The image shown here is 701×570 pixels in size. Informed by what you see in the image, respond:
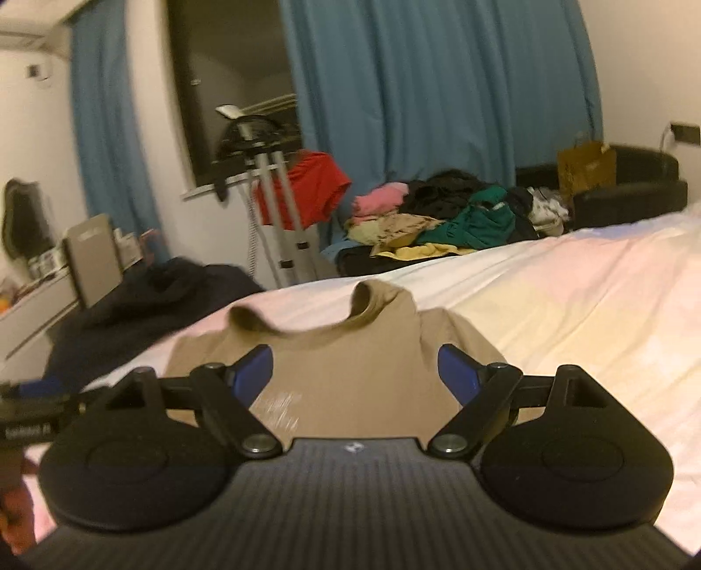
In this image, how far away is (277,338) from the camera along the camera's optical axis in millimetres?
428

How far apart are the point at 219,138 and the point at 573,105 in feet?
6.567

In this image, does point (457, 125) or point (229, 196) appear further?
point (229, 196)

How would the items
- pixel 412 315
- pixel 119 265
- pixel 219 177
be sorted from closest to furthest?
pixel 412 315 → pixel 119 265 → pixel 219 177

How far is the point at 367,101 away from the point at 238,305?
122.0cm

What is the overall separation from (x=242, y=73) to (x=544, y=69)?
1644mm

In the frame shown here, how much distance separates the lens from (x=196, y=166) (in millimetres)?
1672

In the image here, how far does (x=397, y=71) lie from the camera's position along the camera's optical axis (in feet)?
4.164

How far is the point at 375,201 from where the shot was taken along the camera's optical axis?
51.95 inches

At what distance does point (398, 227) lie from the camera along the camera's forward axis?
3.781ft

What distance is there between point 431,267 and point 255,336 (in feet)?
1.039

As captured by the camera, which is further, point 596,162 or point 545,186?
point 545,186

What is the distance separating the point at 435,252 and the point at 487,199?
0.988 ft

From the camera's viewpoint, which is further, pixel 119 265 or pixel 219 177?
pixel 219 177

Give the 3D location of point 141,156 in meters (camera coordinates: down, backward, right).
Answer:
(-0.702, -1.517, -1.280)

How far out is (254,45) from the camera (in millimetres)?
1427

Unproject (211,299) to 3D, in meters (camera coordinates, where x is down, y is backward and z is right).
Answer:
(0.045, -0.568, -0.277)

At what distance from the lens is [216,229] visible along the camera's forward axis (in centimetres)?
169.6

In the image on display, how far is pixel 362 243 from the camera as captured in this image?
4.254 feet

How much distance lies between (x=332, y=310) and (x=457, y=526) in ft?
1.568

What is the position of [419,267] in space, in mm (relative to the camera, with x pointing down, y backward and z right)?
(-15, -587, 112)

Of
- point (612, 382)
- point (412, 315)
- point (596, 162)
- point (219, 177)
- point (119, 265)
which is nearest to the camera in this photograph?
point (612, 382)

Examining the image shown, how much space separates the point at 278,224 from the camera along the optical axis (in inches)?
41.52
